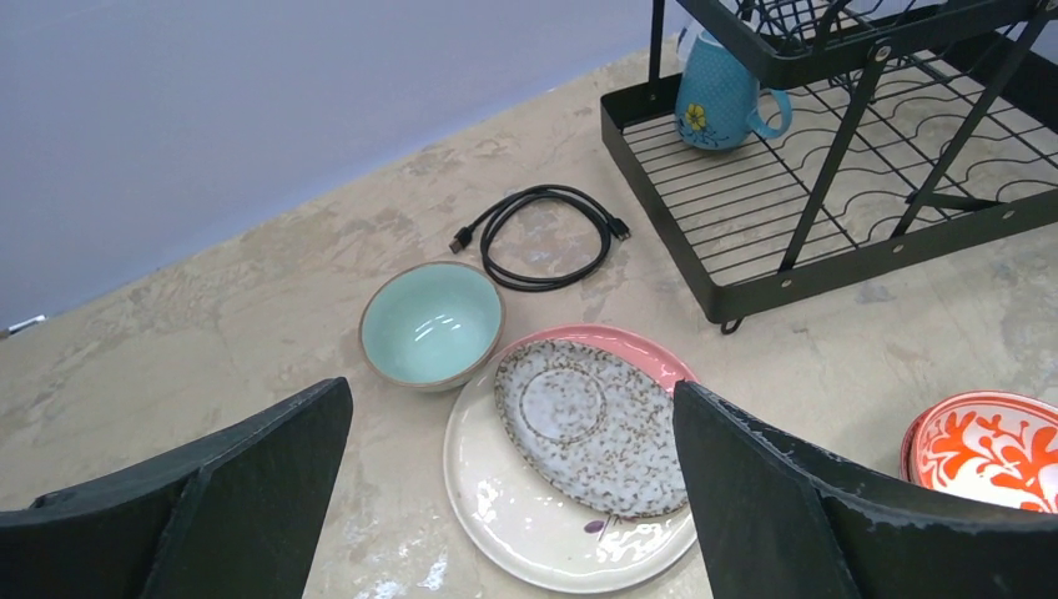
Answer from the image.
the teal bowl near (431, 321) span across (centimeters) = 12
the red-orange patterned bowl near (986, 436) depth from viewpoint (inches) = 14
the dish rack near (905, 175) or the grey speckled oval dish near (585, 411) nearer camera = grey speckled oval dish
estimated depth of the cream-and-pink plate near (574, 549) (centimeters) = 37
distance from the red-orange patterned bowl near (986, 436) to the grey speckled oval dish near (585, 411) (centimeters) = 27
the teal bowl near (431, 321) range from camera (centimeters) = 47
